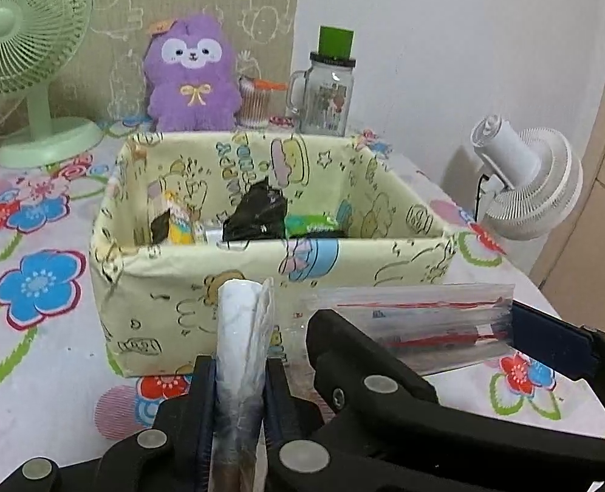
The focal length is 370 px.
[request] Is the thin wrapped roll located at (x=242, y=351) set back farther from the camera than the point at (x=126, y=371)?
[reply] nope
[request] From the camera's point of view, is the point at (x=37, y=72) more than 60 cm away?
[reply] nope
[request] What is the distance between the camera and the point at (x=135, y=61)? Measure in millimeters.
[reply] 526 mm
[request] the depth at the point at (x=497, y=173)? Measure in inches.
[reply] 28.7 in
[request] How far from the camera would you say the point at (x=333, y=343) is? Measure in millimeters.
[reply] 101 mm
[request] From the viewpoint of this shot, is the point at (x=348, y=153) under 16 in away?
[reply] yep
